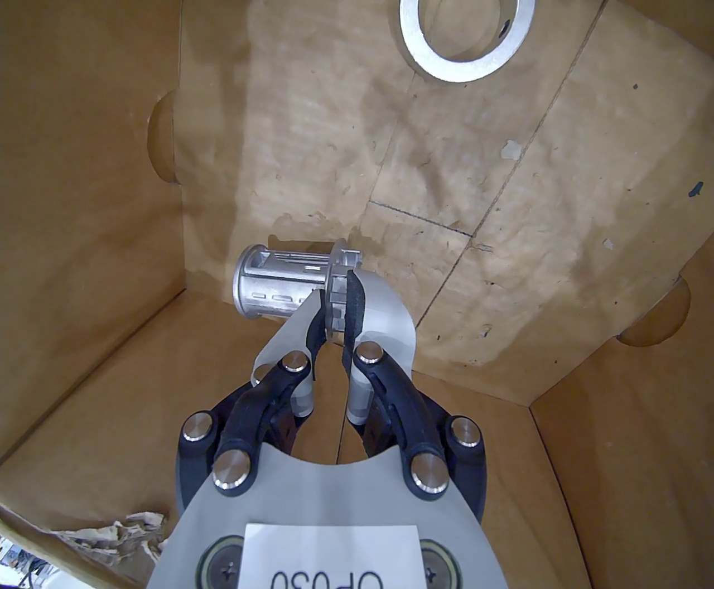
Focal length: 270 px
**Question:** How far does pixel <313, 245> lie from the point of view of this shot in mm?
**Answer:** 595

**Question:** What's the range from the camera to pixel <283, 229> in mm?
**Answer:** 587

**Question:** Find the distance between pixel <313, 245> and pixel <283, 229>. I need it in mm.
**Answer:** 74

